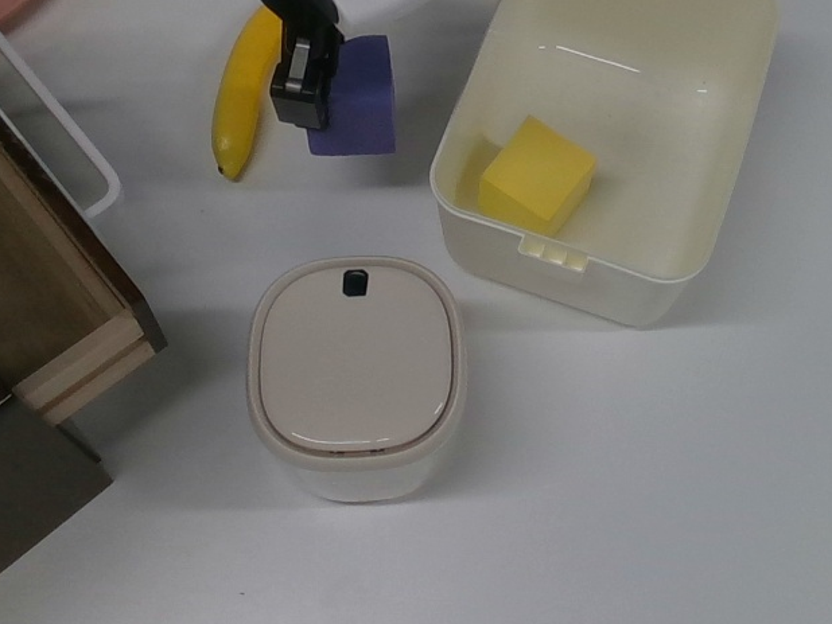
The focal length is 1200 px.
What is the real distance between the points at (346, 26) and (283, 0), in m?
0.082
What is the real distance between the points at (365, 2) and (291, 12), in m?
0.090
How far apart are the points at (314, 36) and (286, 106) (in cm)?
5.1
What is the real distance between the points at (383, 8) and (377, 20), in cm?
0.8
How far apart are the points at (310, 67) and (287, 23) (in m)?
0.060
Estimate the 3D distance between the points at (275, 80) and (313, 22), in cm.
4.4
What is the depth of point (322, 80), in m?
0.752
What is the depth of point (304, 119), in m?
0.752
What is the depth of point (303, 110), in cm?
72.9
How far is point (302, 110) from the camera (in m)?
0.730
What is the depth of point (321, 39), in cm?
70.9
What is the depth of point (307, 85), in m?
0.708
